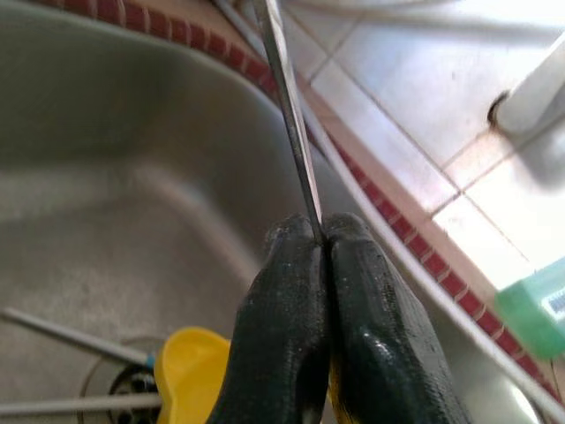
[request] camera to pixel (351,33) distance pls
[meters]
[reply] 0.353
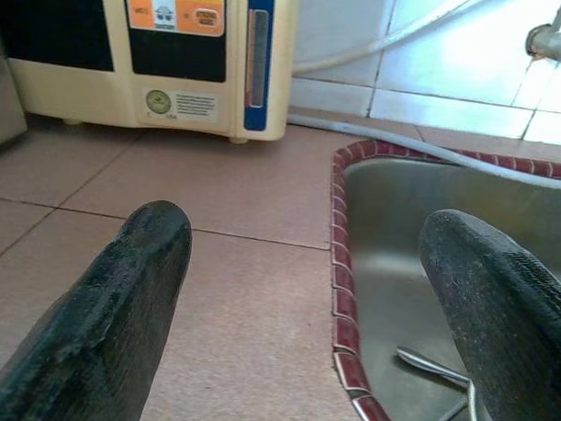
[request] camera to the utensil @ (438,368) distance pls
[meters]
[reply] 0.344
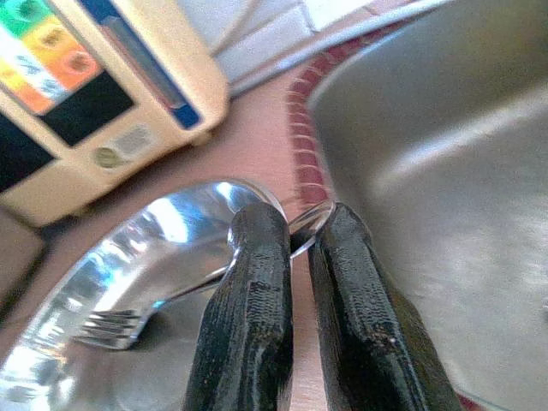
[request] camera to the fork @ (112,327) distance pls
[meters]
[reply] 0.193
